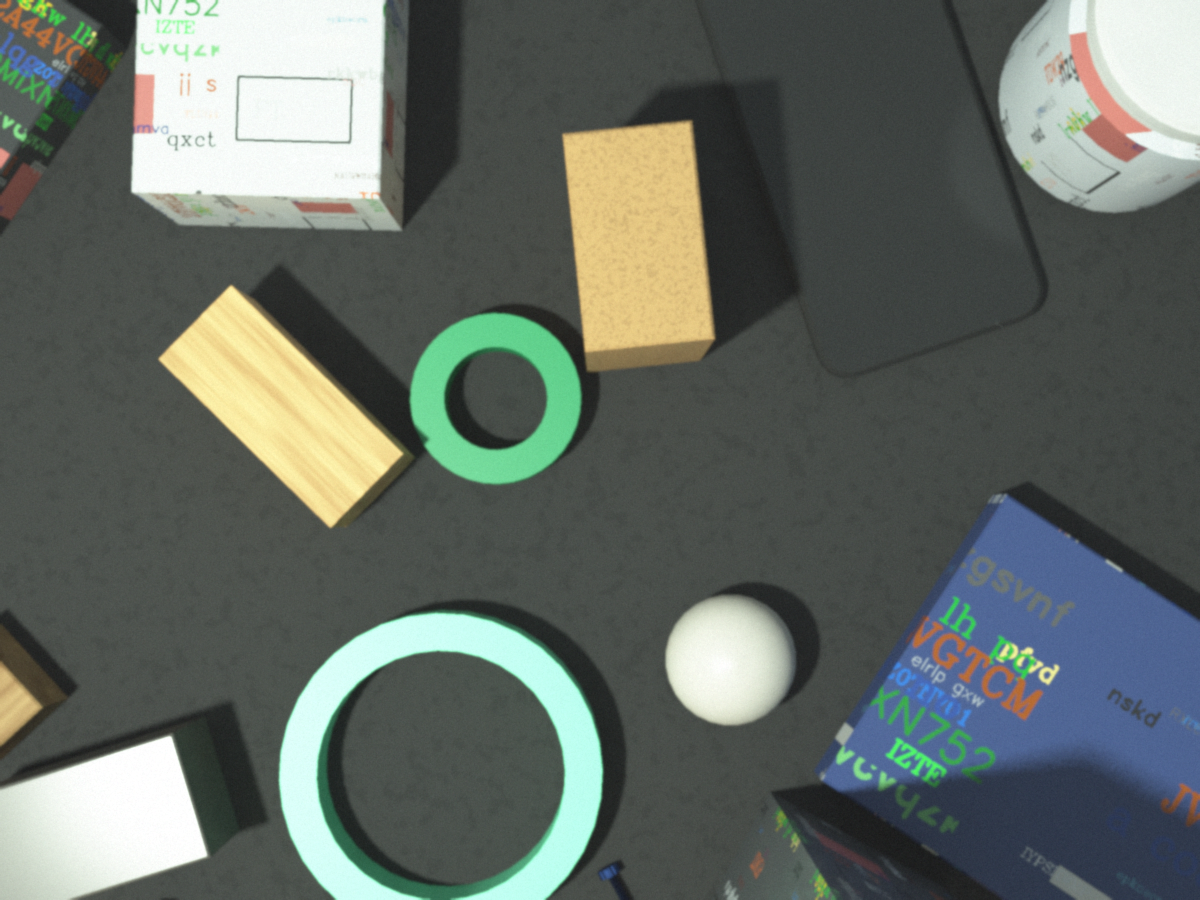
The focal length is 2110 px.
distance camera to the ball at (x=730, y=659) ... 63 centimeters
the box at (x=639, y=245) depth ... 58 centimeters
the ball at (x=730, y=659) → the block at (x=287, y=408) length ... 15 centimeters
straight-line distance the box at (x=639, y=245) to point (x=897, y=312) ... 11 centimeters
point (x=577, y=393) range from camera ... 65 centimeters
the block at (x=287, y=408) depth ... 63 centimeters
